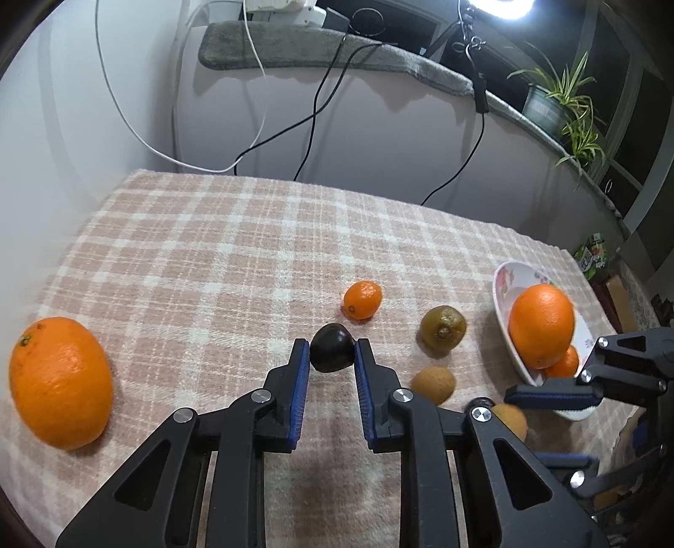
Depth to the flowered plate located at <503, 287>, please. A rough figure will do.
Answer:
21 cm
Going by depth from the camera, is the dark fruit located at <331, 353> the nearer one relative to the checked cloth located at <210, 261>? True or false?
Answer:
true
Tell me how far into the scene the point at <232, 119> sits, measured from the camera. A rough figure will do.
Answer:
34 cm
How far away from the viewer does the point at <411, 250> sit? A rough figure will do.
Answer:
24 cm
